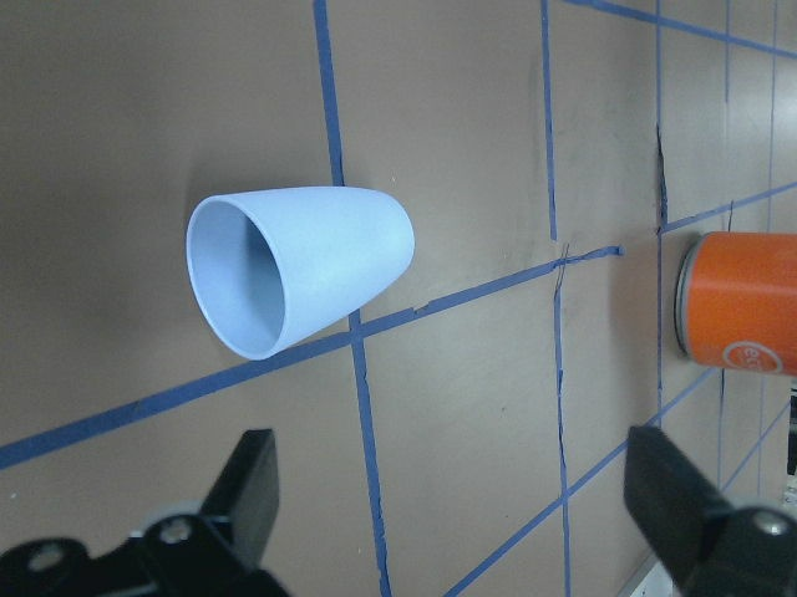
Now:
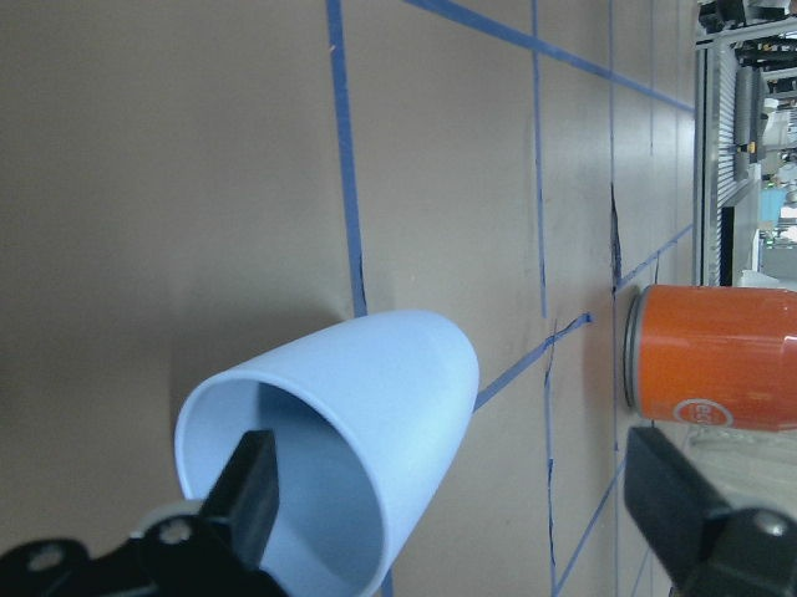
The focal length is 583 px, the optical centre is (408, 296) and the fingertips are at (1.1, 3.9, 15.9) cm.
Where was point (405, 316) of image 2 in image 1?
[352, 189]
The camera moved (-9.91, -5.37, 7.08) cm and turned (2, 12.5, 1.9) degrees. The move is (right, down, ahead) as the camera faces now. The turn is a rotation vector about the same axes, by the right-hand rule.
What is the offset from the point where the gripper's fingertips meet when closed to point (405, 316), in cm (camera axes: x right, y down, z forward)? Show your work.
Match in image 1: (352, 189)
Lens distortion: small
With the camera's turn undone = (352, 189) rotated by (-2, -12.5, -1.9) degrees = (216, 210)
Parallax in x = 216 - 405 = -189 px
Pixels from centre = 216 - 408 = -192 px
Depth = (focal length × move right - pixels from centre × move ahead) / parallax = (583 × (-9.91) - (-192) × 7.08) / (-189) = (-5777.53 - (-1359.36)) / (-189) = -4418.17 / (-189) = 23.4 cm
Right of the camera = (x - centre x) × depth / focal length = (405 - 408) × 23.4 / 583 = -0.1 cm
Down from the camera = (y - centre y) × depth / focal length = (316 - 296) × 23.4 / 583 = 0.8 cm
Offset = (right, down, depth) - fingertips = (-0.1, 0.8, 23.4) - (1.1, 3.9, 15.9) = (-1.2, -3.1, 7.5) cm
Between the fingers? no
